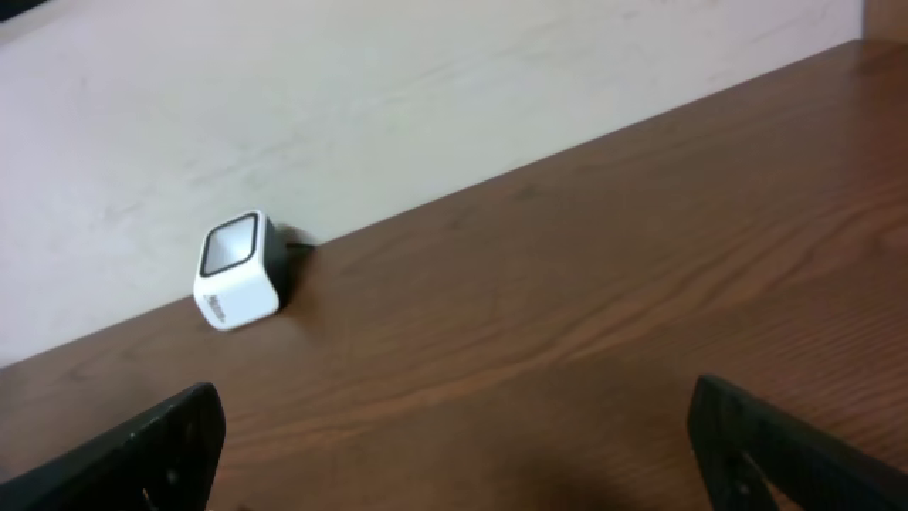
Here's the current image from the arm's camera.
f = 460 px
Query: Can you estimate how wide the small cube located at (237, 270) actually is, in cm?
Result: 11.9 cm
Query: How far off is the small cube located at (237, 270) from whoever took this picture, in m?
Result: 0.497 m
